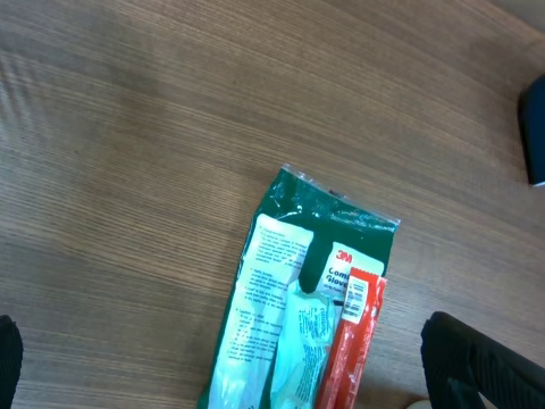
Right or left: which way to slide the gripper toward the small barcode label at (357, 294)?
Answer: I'd say right.
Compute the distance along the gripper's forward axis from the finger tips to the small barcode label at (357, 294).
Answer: 6 inches more.
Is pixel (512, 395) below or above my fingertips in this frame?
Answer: Pixel (512, 395) appears below the fingertips in the frame.
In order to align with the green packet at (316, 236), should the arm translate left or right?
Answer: It's right for the green packet at (316, 236).
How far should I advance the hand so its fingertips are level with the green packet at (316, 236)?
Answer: 8 inches.
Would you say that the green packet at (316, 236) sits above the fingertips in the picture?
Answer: Yes.
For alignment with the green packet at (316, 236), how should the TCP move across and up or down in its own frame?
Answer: To center the green packet at (316, 236) on the tool axis, the gripper moves 3 inches to the right and 4 inches down.
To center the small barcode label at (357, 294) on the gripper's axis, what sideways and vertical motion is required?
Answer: Go 4 inches to the right and 4 inches down.
